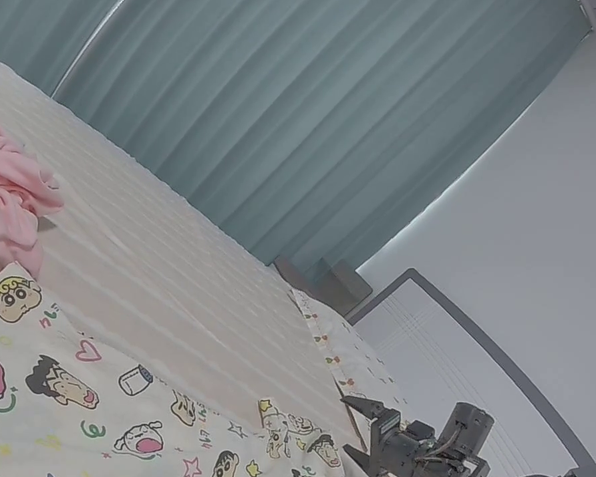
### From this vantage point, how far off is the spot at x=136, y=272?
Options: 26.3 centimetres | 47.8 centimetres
47.8 centimetres

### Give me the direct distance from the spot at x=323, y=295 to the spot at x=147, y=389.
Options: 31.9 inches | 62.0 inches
62.0 inches

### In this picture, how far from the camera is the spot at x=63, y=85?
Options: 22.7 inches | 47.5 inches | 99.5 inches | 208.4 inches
47.5 inches

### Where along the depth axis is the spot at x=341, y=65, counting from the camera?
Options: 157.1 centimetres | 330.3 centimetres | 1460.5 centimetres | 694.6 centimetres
157.1 centimetres

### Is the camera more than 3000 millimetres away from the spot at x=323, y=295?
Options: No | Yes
No

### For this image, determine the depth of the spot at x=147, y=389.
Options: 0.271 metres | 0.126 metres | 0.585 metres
0.271 metres

